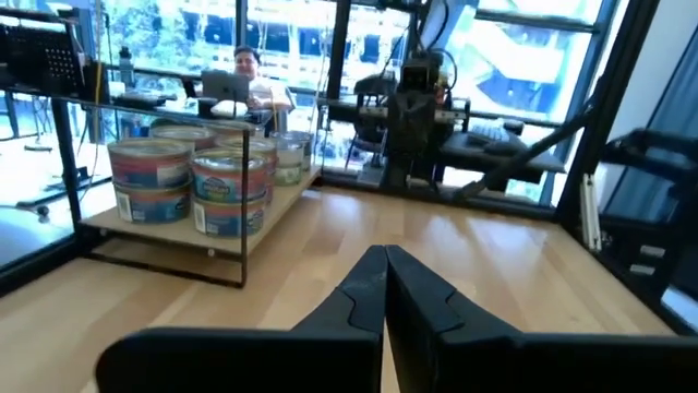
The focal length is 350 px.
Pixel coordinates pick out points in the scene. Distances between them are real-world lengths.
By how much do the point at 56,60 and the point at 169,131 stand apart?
2112 millimetres

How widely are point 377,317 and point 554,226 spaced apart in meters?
0.759

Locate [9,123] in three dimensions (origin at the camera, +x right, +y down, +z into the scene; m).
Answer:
(-2.869, -0.642, 2.929)

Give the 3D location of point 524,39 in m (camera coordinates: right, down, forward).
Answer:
(1.413, -1.319, 2.874)

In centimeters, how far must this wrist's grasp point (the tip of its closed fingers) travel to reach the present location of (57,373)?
29.9

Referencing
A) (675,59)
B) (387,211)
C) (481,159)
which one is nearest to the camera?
(387,211)

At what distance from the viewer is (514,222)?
0.697m

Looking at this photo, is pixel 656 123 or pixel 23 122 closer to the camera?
pixel 656 123

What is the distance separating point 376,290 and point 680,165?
87.8cm

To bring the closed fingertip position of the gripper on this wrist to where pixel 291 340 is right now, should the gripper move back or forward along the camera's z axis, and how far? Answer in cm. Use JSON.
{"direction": "back", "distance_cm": 7.4}

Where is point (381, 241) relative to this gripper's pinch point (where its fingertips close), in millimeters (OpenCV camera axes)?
(35, 44, 435)

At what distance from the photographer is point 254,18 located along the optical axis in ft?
9.599

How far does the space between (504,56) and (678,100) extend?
1.207 m

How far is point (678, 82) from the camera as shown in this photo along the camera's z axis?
2.272 meters

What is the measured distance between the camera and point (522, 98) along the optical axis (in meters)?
3.039

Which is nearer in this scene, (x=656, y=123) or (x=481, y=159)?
(x=481, y=159)

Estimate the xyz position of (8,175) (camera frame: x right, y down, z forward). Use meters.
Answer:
(-2.330, -0.172, 2.370)

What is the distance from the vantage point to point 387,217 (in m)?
0.638

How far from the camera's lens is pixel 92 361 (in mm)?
277

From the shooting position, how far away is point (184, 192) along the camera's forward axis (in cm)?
42.2

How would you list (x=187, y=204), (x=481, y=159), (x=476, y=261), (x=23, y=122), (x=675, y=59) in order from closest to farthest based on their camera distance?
1. (x=187, y=204)
2. (x=476, y=261)
3. (x=481, y=159)
4. (x=675, y=59)
5. (x=23, y=122)

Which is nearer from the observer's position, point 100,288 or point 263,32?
point 100,288

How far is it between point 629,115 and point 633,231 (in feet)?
7.641

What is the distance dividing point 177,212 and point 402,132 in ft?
1.160

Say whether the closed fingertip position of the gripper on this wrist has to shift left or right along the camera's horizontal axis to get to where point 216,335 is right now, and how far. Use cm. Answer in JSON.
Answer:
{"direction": "left", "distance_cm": 2.4}

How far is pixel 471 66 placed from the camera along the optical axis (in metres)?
2.934

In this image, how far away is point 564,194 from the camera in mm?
714
